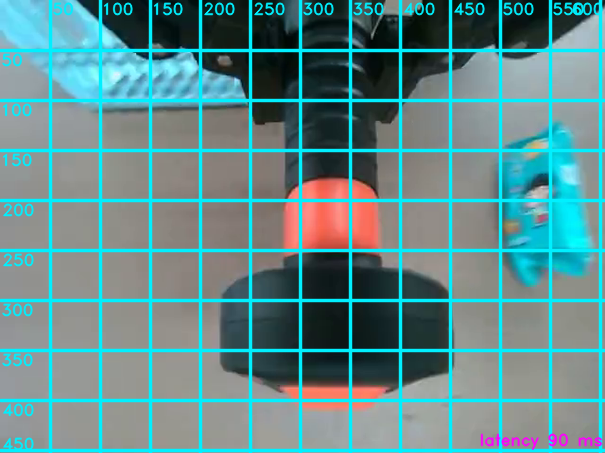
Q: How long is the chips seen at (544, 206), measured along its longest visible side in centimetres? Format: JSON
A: {"value_cm": 11.3}
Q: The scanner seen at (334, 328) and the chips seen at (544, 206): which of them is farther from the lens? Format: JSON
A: {"value": "chips"}
